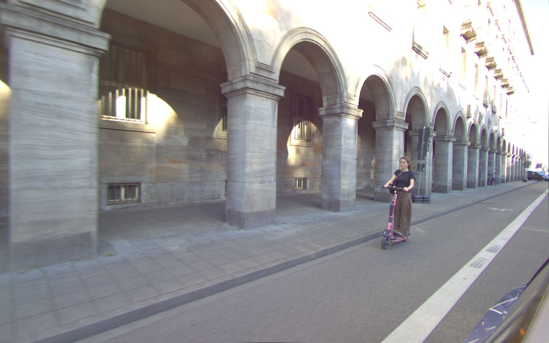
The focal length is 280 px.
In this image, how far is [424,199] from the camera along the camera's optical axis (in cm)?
1146

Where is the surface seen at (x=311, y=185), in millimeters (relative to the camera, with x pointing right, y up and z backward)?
(1874, -773, -12959)

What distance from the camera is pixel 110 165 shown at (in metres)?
7.28

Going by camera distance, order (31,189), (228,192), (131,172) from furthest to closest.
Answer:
(131,172), (228,192), (31,189)

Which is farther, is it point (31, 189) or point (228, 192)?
point (228, 192)

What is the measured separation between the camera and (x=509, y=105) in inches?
1194

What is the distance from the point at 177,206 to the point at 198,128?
2472 millimetres

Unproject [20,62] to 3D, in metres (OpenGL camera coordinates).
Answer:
(-3.05, 1.25, -3.46)

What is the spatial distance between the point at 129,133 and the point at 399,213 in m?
6.89

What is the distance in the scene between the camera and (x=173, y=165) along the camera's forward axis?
8428 mm

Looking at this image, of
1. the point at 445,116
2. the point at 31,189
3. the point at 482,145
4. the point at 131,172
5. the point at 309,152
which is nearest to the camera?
the point at 31,189

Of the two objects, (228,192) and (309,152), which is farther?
(309,152)

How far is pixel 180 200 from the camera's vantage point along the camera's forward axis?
28.2 feet

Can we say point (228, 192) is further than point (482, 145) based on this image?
No

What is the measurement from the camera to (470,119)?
61.5 ft

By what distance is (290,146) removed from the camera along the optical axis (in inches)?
470

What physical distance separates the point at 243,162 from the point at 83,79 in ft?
10.1

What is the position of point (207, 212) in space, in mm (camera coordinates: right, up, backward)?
(-1658, -1104, -7379)

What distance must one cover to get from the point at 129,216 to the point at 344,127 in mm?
6254

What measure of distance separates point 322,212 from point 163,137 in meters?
5.02

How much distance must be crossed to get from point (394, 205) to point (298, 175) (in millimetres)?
6866

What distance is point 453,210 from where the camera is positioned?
10440 millimetres

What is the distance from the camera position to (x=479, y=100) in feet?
66.6
